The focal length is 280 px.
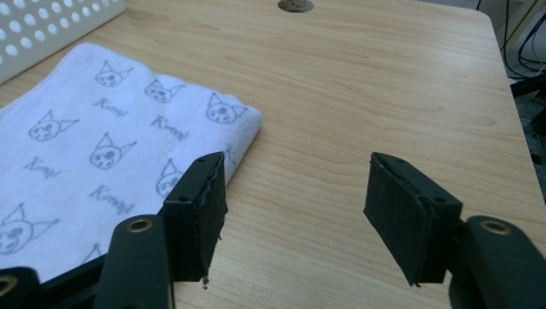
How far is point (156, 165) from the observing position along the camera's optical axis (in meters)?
0.168

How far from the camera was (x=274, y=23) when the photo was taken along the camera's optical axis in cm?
34.1

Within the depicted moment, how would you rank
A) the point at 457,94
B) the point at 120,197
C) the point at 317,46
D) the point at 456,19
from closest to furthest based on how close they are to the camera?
the point at 120,197 → the point at 457,94 → the point at 317,46 → the point at 456,19

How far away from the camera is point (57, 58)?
0.284m

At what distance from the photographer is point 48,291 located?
0.058m

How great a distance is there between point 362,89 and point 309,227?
151mm

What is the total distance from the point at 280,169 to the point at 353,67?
15.1cm

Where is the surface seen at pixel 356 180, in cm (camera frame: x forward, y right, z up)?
(19.2, 5.8, -1.8)

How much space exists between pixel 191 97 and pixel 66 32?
20.4 cm

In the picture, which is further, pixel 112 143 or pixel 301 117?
pixel 301 117

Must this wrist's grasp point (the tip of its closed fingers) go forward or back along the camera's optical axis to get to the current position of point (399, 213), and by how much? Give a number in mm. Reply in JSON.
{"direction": "back", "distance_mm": 31}

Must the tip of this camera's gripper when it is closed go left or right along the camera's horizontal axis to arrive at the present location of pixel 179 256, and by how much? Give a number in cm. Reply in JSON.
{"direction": "left", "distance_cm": 3.3}

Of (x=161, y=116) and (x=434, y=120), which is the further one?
(x=434, y=120)

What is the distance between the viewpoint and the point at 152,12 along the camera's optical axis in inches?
14.02

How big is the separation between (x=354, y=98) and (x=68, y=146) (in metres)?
0.221

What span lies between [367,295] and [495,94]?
234 mm

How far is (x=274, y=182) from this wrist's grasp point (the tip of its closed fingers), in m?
0.079

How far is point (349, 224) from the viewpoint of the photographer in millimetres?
171

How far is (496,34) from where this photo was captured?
48.61 inches

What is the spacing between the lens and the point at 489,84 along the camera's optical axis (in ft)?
0.881

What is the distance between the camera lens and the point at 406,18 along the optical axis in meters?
0.358

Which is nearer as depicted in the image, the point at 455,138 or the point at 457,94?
the point at 455,138

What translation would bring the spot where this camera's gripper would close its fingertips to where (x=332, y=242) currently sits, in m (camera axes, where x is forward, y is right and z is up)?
(0.051, 0.027, -0.043)

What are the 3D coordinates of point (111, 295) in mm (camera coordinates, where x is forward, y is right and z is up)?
(47, -27, -24)

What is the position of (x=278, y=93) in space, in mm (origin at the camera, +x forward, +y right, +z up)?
(252, 6, 56)

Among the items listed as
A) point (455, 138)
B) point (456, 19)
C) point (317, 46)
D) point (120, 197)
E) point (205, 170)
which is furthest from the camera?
point (456, 19)

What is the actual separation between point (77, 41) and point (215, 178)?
32.2 centimetres
